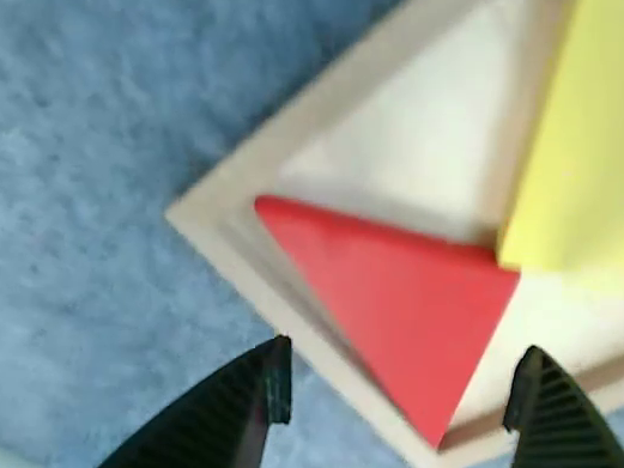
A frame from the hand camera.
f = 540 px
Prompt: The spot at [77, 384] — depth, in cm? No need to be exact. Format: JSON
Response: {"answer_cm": 19}

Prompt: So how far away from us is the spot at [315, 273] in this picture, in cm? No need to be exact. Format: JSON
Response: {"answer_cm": 15}

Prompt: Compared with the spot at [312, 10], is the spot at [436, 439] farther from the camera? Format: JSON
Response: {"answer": true}

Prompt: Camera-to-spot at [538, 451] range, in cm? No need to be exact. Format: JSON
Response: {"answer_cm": 9}

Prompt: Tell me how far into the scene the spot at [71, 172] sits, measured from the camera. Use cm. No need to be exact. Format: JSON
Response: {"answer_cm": 15}

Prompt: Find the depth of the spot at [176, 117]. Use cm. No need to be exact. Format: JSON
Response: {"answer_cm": 14}

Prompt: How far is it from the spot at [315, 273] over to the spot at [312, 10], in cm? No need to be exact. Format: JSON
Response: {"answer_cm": 7}

